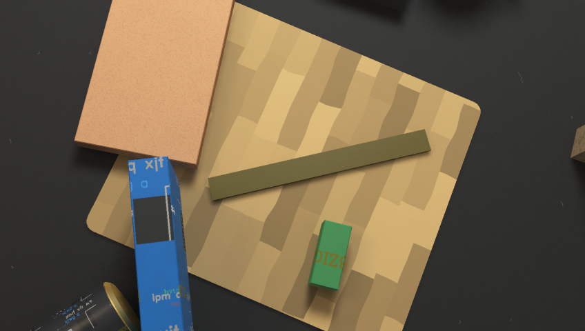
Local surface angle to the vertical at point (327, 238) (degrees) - 90 deg
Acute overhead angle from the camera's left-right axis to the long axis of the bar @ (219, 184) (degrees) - 14 deg
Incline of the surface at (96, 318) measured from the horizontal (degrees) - 9 deg
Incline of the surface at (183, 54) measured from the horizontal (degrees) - 0 deg
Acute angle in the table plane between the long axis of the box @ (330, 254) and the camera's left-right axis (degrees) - 76 deg
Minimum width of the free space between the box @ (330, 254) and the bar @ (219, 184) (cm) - 4.9 centimetres
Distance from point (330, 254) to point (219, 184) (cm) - 13.5 centimetres
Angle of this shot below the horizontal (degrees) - 76 deg
